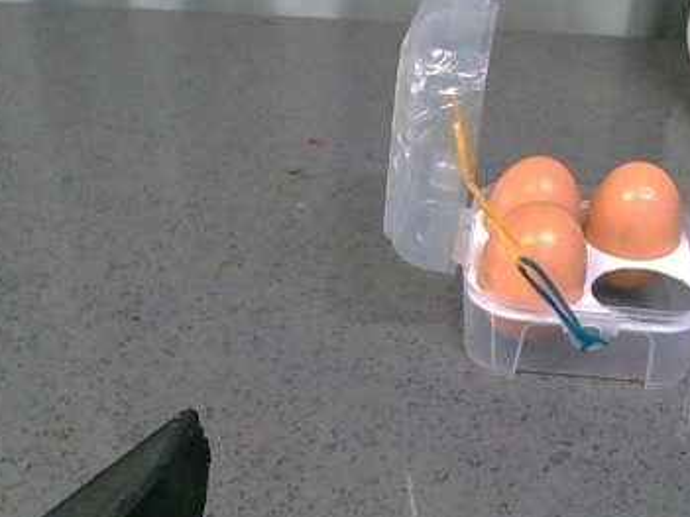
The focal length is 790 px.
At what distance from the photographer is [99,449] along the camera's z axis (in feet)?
0.935

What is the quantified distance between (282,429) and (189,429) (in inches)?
7.67

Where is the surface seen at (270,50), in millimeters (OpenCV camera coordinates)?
(-61, -176, 682)

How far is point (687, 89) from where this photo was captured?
596 millimetres

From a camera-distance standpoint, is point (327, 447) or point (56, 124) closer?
point (327, 447)

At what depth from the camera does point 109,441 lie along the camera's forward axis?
0.944 feet

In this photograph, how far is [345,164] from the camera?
1.571 ft

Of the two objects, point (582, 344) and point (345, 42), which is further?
point (345, 42)

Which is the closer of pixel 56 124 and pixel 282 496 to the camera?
pixel 282 496

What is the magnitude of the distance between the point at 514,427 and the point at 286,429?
0.273 ft

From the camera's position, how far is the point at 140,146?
50.9cm

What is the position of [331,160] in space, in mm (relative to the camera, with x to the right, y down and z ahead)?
(-7, -59, 485)

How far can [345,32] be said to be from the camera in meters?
0.730

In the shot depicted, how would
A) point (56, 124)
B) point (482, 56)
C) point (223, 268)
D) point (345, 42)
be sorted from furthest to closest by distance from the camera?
point (345, 42)
point (56, 124)
point (223, 268)
point (482, 56)

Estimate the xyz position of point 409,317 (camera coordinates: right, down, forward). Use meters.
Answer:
(0.029, 0.026, 0.344)

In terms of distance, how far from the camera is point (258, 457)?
0.277 metres

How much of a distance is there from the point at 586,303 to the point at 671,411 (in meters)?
0.054

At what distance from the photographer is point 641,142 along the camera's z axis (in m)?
0.503

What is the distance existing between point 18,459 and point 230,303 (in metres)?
0.108

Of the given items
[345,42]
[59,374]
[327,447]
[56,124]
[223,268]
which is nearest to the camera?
[327,447]

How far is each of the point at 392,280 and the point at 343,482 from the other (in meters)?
0.124

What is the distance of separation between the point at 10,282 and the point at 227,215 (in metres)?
0.107

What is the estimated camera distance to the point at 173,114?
0.551m
